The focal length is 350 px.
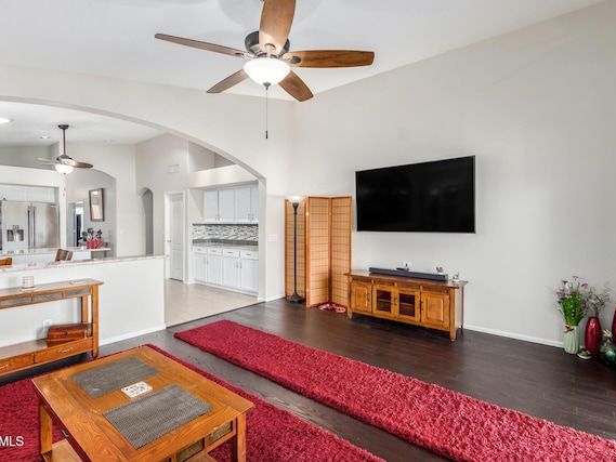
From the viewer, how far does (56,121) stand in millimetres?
5791

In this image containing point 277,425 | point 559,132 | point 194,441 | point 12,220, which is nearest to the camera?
point 194,441

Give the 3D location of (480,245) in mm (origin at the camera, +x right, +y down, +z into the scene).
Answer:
(2100, 173, 4335)

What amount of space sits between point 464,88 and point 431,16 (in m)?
1.23

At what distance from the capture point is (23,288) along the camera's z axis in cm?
306

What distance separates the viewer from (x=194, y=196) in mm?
7406

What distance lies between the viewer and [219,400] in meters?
1.82

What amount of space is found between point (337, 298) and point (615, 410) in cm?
355

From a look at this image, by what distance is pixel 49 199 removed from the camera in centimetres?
745

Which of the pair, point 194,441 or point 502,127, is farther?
point 502,127

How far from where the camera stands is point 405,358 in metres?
3.55

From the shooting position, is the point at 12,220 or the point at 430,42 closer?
the point at 430,42

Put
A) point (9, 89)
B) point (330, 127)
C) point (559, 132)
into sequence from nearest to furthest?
point (9, 89)
point (559, 132)
point (330, 127)

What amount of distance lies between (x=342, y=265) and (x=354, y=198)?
1.10 metres

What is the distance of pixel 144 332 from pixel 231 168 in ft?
11.5

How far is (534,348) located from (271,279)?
3745mm

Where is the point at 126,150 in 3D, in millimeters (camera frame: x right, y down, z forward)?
(-4513, -1981, 8373)

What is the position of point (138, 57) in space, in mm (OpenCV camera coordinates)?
(-1772, -1800, 3522)

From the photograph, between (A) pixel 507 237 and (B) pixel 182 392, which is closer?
(B) pixel 182 392

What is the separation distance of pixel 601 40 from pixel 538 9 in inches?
27.3

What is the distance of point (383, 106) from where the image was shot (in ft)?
16.8

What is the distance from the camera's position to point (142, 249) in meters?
8.66

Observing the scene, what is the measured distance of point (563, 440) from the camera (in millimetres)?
2230
